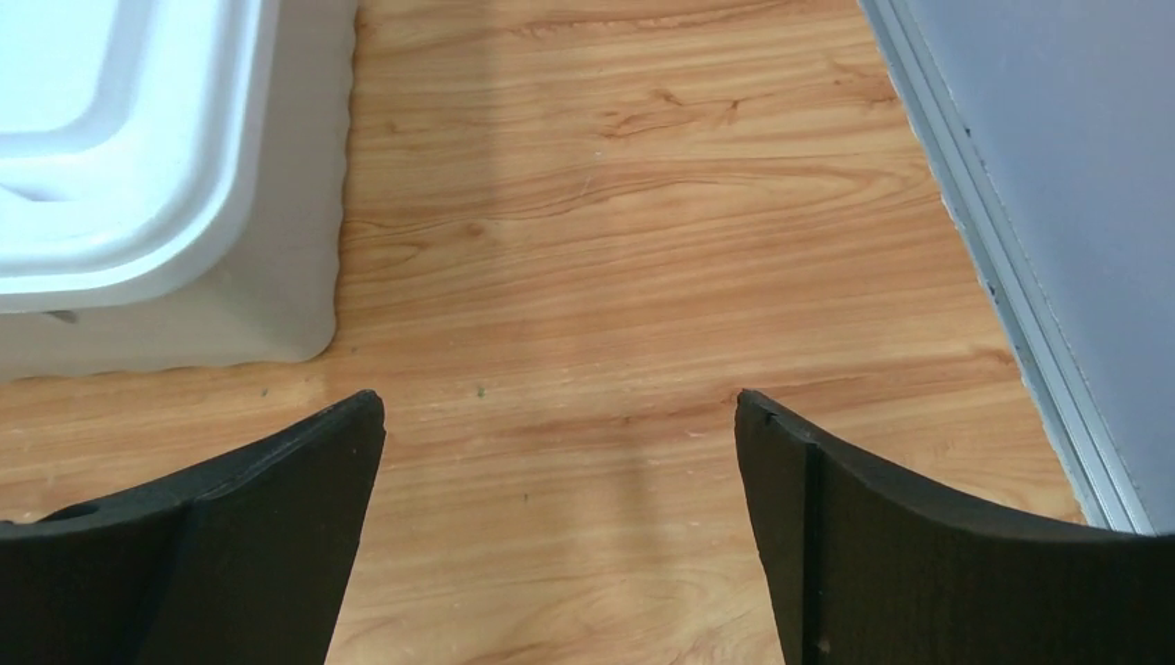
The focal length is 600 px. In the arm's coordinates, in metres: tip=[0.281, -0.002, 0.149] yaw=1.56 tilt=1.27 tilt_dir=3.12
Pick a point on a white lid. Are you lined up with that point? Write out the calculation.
White lid: pixel (132, 75)
Where the gripper would land if lowered straight down: (562, 485)
Error right in the image ≈ -0.115 m
Error up in the image ≈ 0.083 m
Image right, in the arm's axes = (cos(yaw), sin(yaw)) = (cos(1.56), sin(1.56)) = (0.011, 1.000)
Image up, in the arm's axes = (-sin(yaw), cos(yaw)) = (-1.000, 0.011)
Move = error right × image right + error up × image up = -0.115 × (0.011, 1.000) + 0.083 × (-1.000, 0.011) = (-0.084, -0.114) m
New position = tip + move = (0.281, -0.002) + (-0.084, -0.114) = (0.197, -0.116) m
Distance to move = √((-0.084)² + (-0.114)²) = 0.142 m
Lined up (within 0.02 m)? 0.142 ≥ 0.02, so no
